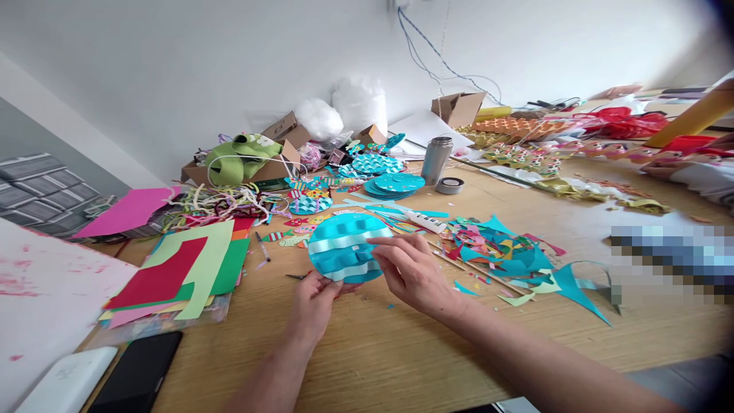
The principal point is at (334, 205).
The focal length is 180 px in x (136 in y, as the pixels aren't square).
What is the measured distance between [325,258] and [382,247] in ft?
0.342

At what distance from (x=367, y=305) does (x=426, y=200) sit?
388mm

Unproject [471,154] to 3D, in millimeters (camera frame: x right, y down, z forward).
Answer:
(564, -279, 739)

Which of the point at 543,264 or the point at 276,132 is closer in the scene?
the point at 543,264

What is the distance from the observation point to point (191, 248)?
46.7cm

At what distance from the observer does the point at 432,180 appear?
0.570 m

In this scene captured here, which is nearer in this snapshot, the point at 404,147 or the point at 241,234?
the point at 241,234

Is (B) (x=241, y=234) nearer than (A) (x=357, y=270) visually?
No

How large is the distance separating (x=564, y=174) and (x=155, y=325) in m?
1.108

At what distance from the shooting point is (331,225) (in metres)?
0.294

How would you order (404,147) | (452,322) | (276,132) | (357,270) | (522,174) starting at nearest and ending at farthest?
(452,322) < (357,270) < (522,174) < (404,147) < (276,132)

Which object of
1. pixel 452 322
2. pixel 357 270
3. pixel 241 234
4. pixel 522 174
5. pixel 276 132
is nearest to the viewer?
pixel 452 322

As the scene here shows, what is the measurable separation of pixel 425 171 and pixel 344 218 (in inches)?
16.16

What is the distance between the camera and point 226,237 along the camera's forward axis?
18.68 inches

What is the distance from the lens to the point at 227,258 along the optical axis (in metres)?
0.418

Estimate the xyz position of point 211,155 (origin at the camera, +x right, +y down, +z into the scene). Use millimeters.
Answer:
(-323, -172, 467)

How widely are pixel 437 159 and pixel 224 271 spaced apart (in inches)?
26.18

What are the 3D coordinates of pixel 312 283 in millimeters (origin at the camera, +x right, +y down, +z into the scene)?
(-34, 148, 260)

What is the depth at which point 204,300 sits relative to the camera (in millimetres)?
335

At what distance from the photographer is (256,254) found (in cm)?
42.9

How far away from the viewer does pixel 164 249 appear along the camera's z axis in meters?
0.485

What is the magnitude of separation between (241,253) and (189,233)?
0.738ft

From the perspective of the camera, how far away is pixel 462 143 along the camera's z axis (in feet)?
2.498
